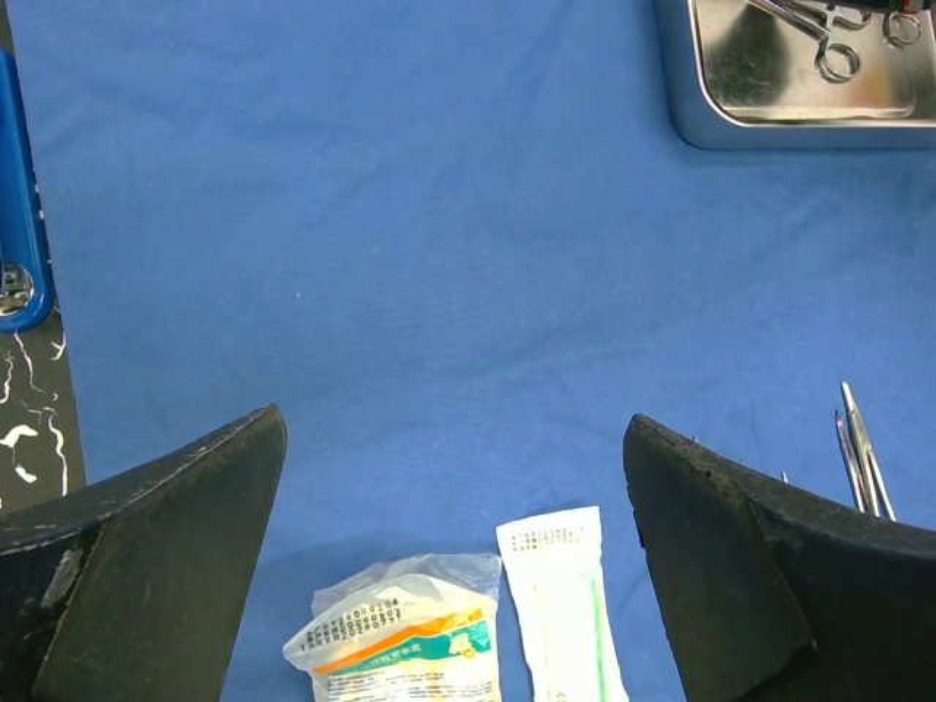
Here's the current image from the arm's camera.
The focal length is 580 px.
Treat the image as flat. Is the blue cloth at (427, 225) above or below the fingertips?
above
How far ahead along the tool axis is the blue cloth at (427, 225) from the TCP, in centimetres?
19.0
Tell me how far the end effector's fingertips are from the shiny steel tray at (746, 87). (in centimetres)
36.9
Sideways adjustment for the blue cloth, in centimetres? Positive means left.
1.7
